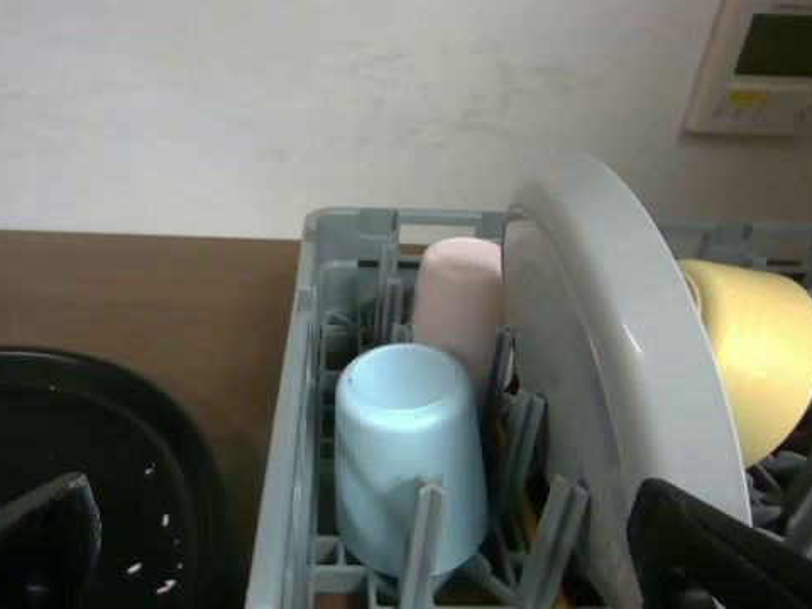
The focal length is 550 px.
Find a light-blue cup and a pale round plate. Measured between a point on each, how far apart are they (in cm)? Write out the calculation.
Light-blue cup: pixel (406, 437), depth ~ 20.9 cm
Pale round plate: pixel (614, 356), depth ~ 14.3 cm
Difference across the image ~ 6.1 cm
Depth difference = 20.9 - 14.3 = 6.6 cm
Distance = sqrt(difference across the image**2 + depth difference**2) = sqrt(6.1**2 + 6.6**2) = 9.0 cm
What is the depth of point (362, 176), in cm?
59.4
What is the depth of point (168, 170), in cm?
59.0
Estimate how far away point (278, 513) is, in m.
0.173
